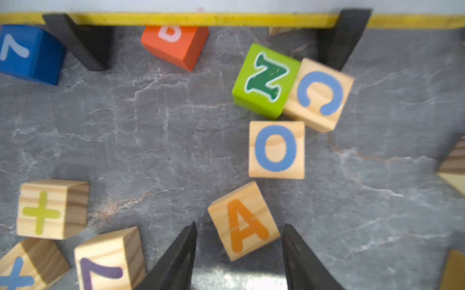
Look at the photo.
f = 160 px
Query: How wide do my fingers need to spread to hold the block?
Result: Approx. 3.1 cm
